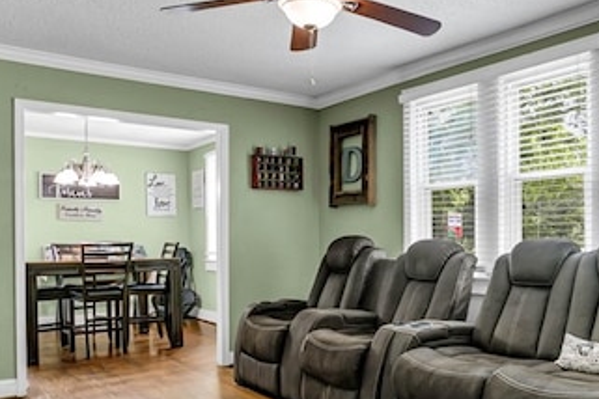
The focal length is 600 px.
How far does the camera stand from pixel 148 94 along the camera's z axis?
17.7ft

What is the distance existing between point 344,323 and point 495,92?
6.44 feet

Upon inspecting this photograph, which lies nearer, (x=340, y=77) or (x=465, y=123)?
(x=465, y=123)

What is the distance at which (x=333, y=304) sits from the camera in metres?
4.67

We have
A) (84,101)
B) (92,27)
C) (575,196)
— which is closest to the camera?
(575,196)

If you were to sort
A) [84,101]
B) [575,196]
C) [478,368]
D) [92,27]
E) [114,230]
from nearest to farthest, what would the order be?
[478,368]
[575,196]
[92,27]
[84,101]
[114,230]

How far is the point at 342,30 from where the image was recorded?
163 inches

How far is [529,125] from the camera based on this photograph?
12.9 feet

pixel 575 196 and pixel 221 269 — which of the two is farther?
pixel 221 269

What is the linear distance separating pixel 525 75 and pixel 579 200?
978 mm

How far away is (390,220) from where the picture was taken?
5.17m

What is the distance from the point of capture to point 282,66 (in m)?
5.06

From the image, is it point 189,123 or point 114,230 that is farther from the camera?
point 114,230

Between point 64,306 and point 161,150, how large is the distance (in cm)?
269

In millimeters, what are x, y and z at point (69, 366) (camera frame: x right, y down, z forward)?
(-2040, 1537, 5819)

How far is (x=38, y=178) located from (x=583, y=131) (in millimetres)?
7017

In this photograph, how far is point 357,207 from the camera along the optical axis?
5.61 metres

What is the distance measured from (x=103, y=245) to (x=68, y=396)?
339 cm

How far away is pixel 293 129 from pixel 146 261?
6.92 ft

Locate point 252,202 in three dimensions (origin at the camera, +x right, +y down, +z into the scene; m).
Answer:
(-0.40, 0.04, 5.77)

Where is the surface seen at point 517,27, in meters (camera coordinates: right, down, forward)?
(1.48, -1.17, 3.94)

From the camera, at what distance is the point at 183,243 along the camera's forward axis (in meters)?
9.15

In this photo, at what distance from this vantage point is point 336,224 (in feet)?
19.4
